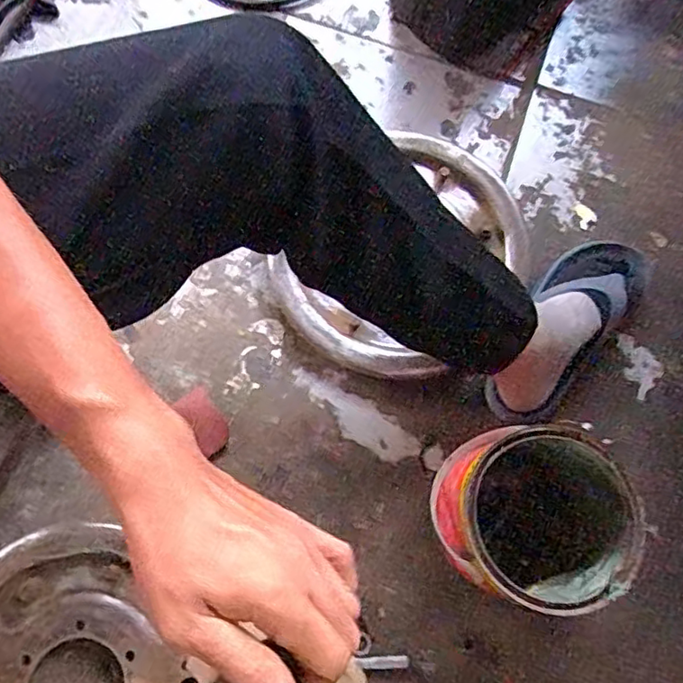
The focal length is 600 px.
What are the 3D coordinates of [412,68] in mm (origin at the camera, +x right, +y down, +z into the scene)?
(93, -360, 790)

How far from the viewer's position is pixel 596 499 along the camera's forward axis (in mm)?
581

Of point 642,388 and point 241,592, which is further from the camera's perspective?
point 642,388

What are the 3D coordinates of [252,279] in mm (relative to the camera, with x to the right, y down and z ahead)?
(-106, -73, 715)

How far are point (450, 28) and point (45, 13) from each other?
0.561m

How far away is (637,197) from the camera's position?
74.4 centimetres

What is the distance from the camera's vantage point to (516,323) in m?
0.553

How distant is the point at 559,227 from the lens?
2.444ft

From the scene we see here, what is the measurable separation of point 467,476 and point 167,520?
0.330m

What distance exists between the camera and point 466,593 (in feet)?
2.023

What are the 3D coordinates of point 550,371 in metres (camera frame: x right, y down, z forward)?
(0.216, 0.031, 0.619)

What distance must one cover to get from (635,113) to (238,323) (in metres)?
0.589

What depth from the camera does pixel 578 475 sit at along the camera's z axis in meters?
0.588

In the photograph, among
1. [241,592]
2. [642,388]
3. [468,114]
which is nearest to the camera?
[241,592]

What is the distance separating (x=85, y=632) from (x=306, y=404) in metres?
0.314

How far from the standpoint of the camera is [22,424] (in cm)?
65.6

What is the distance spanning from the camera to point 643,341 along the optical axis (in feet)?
2.289

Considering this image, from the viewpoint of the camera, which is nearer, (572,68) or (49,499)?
(49,499)

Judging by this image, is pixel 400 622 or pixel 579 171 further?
pixel 579 171

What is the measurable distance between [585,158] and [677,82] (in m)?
0.178

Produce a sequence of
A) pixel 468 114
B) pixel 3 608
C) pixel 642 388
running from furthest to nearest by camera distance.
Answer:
pixel 468 114, pixel 642 388, pixel 3 608

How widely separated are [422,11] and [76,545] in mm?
843

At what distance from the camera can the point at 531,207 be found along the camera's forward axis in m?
0.753
